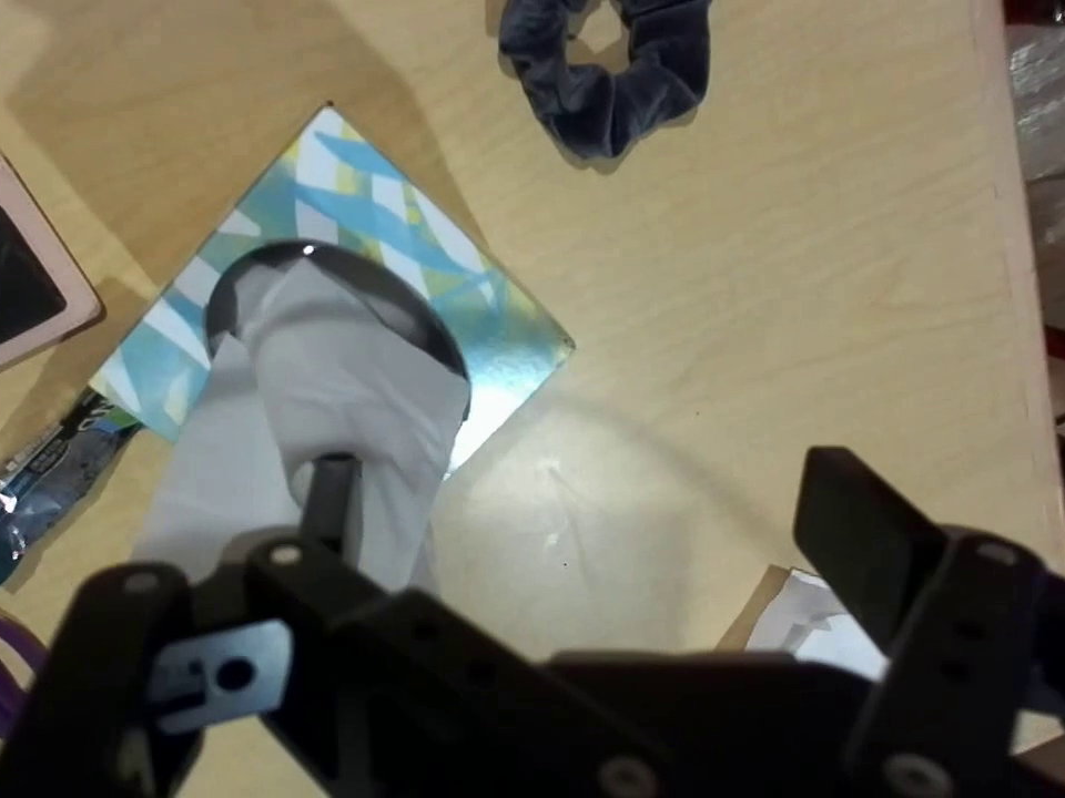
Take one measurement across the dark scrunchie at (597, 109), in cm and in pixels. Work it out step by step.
Physical size ≈ 8.2 cm
Edge pixels: (520, 79), (708, 79)
Apparent size = 708 - 520 = 188 px
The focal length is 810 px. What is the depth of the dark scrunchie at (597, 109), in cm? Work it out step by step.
Distance = focal length × physical size / apparent size = 810 × 8.2 / 188 = 35.3 cm
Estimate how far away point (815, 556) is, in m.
0.154
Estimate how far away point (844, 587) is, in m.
0.144
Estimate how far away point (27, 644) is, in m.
0.418
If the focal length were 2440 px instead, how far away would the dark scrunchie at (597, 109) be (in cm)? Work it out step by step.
Distance = focal length × physical size / apparent size = 2440 × 8.2 / 188 = 106.4 cm
